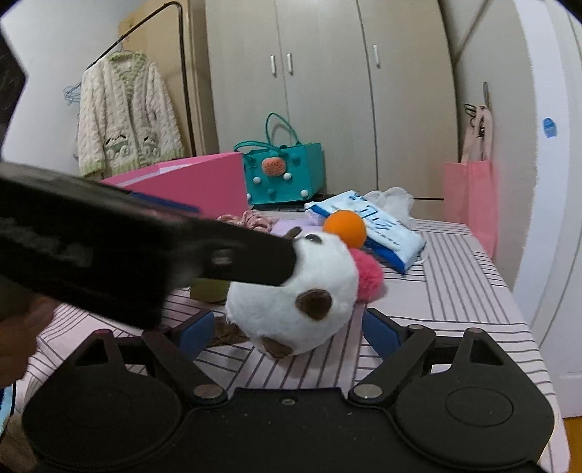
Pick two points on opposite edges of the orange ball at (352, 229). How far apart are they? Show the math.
True span ≈ 3.7 cm
Edge pixels: (330, 215), (365, 238)
Span in pixels = √((365 − 330)² + (238 − 215)²) = 42 px
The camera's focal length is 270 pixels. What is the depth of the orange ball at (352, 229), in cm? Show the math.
Distance from the camera = focal length × true span / span in pixels = 270 × 3.7 / 42 = 23.8 cm
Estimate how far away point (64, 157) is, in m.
1.143
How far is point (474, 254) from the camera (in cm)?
26.0
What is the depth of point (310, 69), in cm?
88.9
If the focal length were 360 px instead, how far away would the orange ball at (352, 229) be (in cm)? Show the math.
Distance from the camera = focal length × true span / span in pixels = 360 × 3.7 / 42 = 31.7 cm
